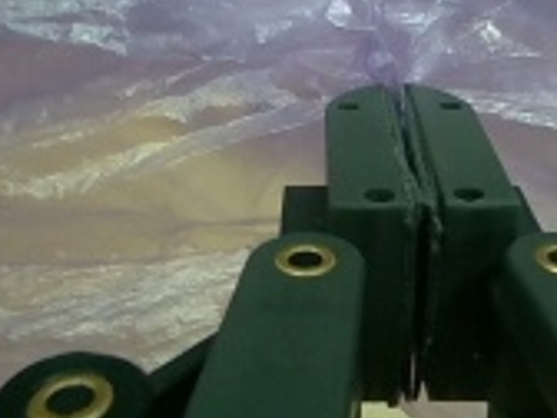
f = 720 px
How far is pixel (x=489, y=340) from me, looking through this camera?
Pixel (x=489, y=340) sits about 85 millimetres away.
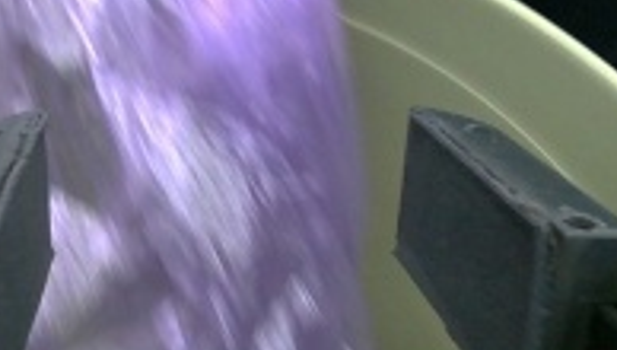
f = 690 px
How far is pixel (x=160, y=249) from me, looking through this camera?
Pixel (x=160, y=249) sits about 146 millimetres away.
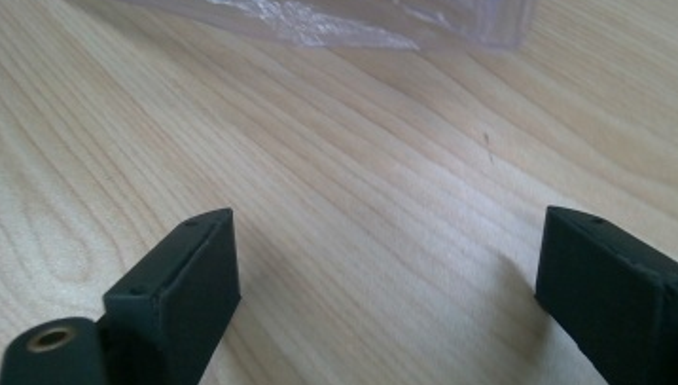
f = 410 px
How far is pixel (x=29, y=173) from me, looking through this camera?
Pixel (x=29, y=173) sits about 119 millimetres away.
